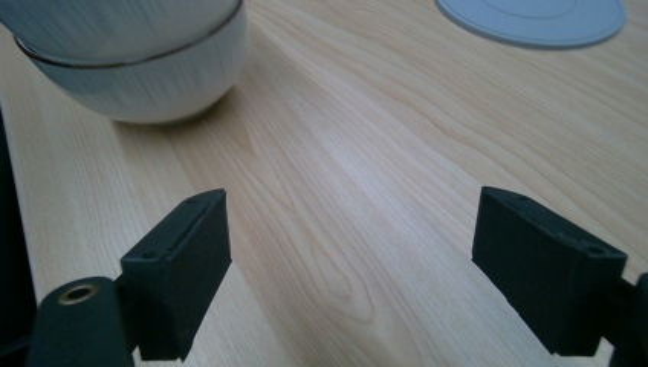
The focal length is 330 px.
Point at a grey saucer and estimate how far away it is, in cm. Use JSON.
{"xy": [529, 23], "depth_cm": 27.6}
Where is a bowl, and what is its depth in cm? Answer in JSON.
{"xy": [153, 89], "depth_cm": 16.1}
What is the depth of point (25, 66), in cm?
25.3
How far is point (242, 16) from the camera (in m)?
0.180
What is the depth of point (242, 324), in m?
0.143
